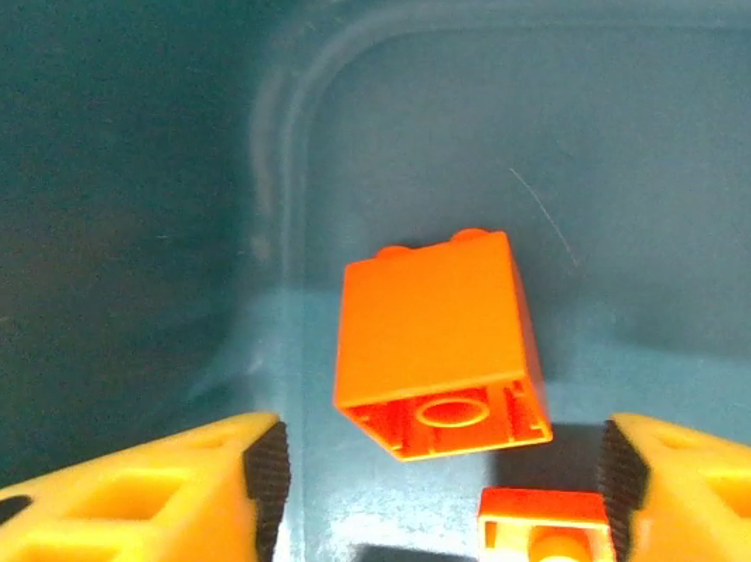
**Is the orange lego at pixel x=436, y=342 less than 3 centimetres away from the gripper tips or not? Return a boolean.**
true

